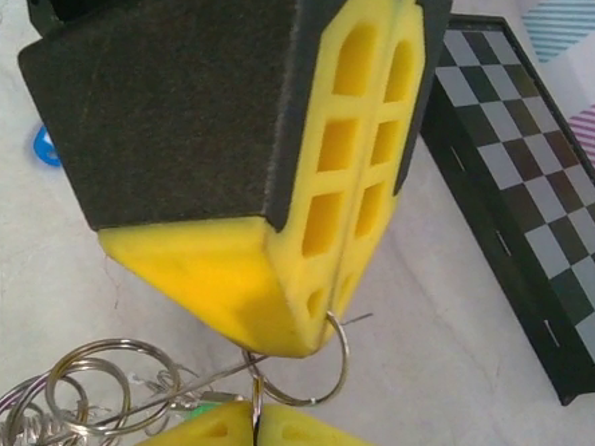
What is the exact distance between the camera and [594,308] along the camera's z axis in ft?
1.471

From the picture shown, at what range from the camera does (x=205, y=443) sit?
0.074 metres

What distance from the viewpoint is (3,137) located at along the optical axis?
266 millimetres

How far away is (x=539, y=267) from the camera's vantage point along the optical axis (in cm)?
43.2

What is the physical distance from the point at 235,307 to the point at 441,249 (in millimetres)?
374

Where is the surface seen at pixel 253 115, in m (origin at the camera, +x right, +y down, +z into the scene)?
(-0.005, -0.013, 0.064)

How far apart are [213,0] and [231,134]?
1.6cm

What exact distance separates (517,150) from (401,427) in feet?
0.904

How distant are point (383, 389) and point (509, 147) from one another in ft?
0.839

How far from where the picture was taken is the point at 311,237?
0.280ft

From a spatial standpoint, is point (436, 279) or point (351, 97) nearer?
point (351, 97)

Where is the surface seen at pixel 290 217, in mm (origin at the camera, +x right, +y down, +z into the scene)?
(-1, -1, 71)

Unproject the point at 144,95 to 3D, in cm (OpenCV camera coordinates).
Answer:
(-2.1, -1.8, 7.2)

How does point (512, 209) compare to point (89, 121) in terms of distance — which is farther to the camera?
point (512, 209)

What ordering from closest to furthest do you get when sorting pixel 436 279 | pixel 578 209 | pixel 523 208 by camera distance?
pixel 436 279 → pixel 523 208 → pixel 578 209

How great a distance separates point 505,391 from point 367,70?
0.391 meters

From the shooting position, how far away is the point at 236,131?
65mm

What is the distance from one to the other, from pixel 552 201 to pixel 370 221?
0.436m

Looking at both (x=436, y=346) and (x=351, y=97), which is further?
(x=436, y=346)

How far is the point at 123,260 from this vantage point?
0.270 feet

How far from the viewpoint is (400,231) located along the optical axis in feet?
1.364

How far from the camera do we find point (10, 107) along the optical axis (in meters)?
0.274

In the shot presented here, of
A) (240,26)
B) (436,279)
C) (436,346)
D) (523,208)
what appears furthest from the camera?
(523,208)
